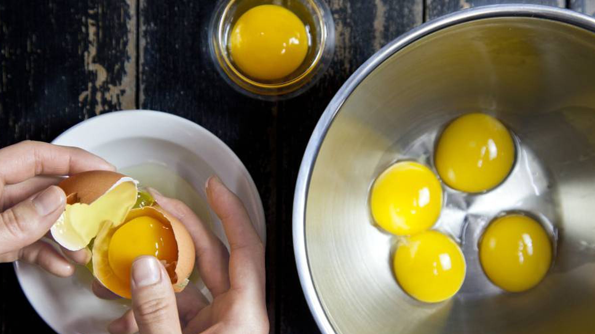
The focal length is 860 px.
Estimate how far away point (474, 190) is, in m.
0.407
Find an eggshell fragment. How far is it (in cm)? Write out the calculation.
Location: (172, 268)
Edges: (93, 264), (192, 243)
Size in the image = √((192 − 93)² + (264 − 243)²) = 101 px
True size ≈ 4.5 cm
Distance = focal length × true size / size in the image = 860 × 4.5 / 101 = 38.3 cm
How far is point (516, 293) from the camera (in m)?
0.405
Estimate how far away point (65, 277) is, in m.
0.411
